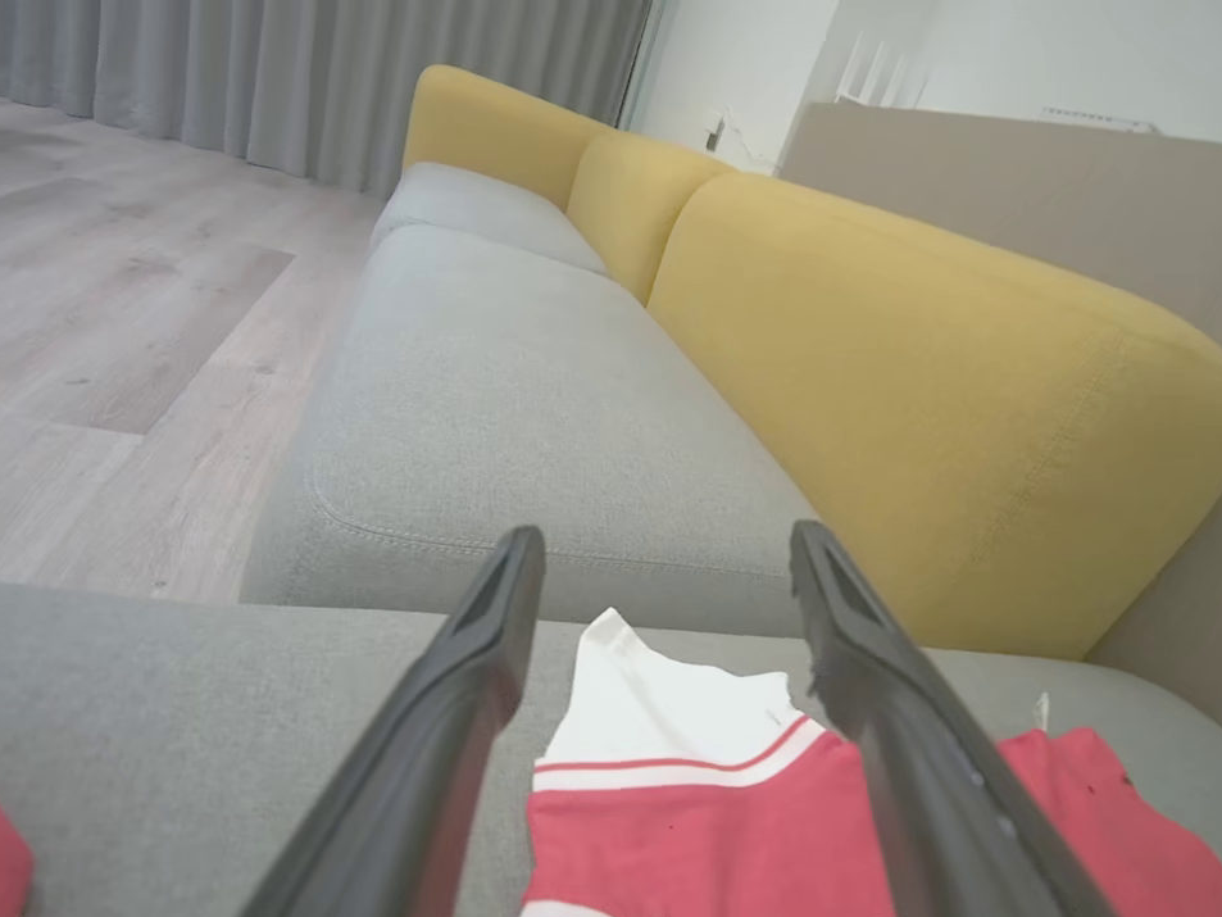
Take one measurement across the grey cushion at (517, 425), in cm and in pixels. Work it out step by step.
Real size ≈ 52.8 cm
Edges: (305, 412), (757, 440)
Size in pixels = √((757 - 305)² + (440 - 412)²) = 453 px
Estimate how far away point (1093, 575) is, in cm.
64.7
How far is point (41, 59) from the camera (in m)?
2.440
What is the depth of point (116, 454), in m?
0.904
